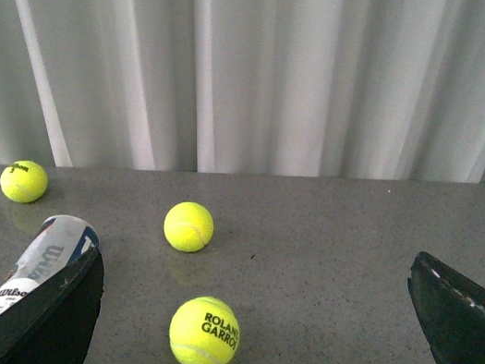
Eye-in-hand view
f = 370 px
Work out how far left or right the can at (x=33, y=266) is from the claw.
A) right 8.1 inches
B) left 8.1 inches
B)
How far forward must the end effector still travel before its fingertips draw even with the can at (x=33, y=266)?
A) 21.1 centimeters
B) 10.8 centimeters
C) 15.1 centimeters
A)
